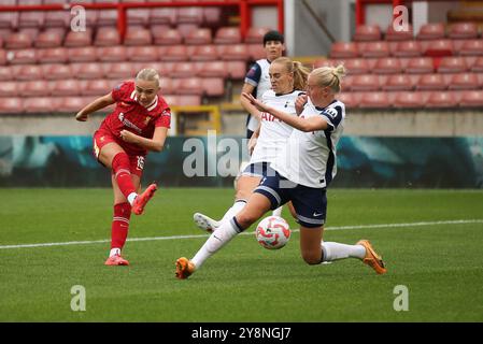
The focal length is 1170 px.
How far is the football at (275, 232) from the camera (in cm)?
950.8
